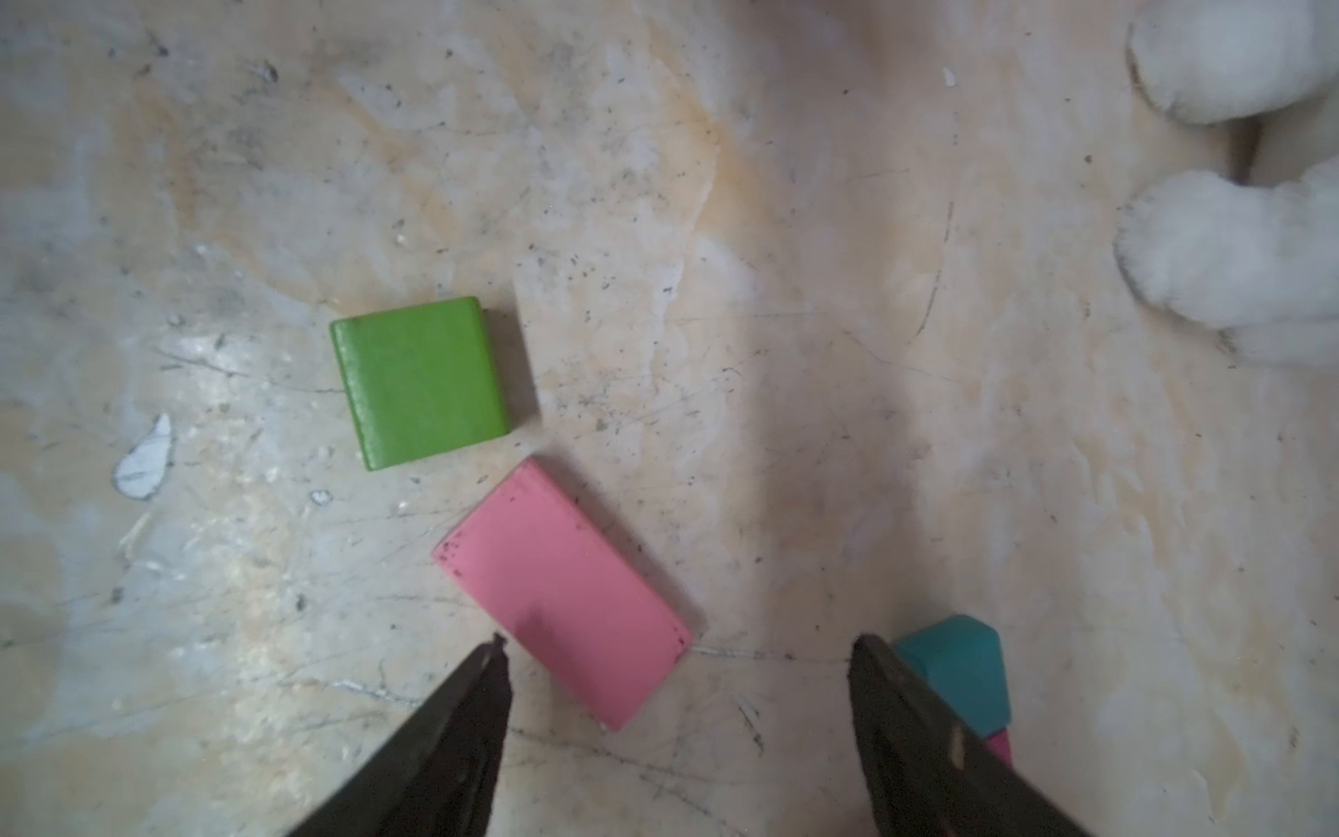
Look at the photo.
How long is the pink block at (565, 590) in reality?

2.4 inches

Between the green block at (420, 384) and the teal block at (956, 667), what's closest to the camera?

The green block

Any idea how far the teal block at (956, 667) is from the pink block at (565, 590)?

4.8 inches

